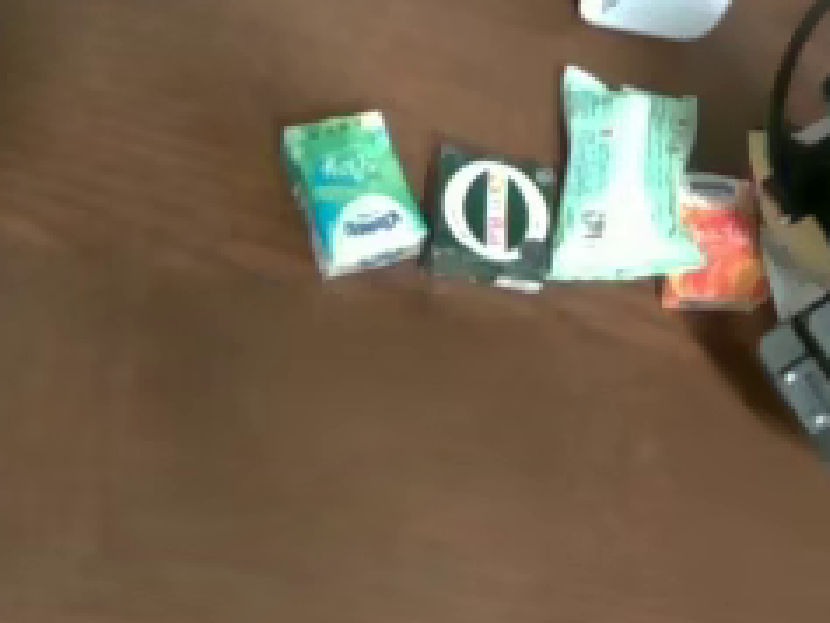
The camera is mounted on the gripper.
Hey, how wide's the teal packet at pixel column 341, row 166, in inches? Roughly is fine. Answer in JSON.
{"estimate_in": 2}
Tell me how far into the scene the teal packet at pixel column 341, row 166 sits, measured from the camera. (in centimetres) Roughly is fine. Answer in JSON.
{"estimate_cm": 56}
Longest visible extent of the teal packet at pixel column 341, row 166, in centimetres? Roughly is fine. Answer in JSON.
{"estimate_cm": 8}
